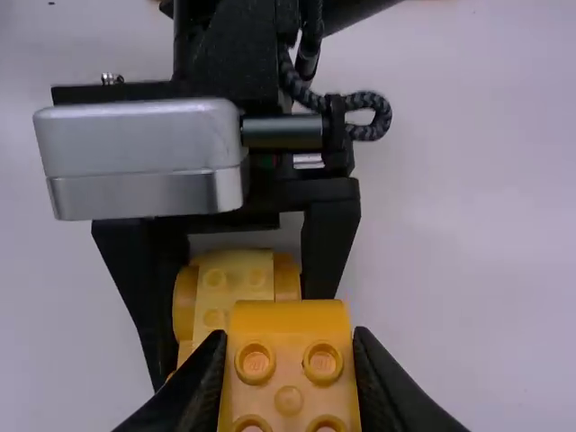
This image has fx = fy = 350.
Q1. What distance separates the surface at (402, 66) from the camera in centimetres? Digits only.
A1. 31.7

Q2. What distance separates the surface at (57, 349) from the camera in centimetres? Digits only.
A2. 16.8

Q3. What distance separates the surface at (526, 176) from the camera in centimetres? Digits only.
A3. 24.5

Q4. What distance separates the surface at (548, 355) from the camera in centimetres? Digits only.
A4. 17.5

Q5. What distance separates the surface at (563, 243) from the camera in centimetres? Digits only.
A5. 21.4

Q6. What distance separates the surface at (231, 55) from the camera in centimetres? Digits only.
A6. 7.4

